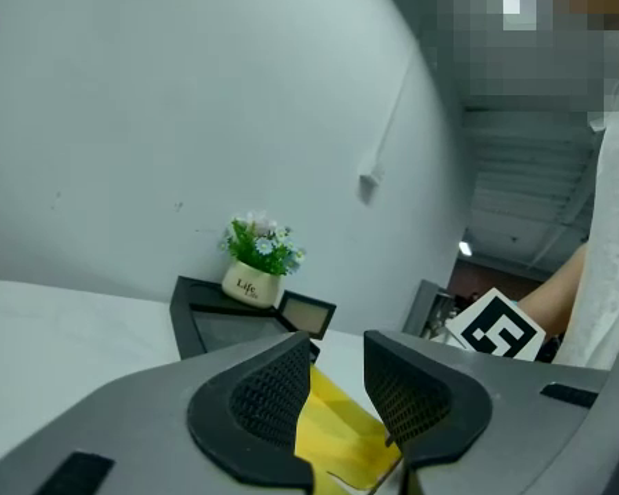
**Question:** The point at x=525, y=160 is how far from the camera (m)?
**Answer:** 1.379 metres.

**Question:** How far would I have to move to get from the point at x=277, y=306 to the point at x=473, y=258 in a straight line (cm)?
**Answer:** 516.1 centimetres.

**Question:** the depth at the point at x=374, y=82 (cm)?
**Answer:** 62.7 centimetres.

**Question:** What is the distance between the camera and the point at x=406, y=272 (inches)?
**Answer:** 46.7 inches.

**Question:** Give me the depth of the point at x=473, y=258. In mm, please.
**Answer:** 3983 millimetres.

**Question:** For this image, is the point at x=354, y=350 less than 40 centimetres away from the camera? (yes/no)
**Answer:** No.

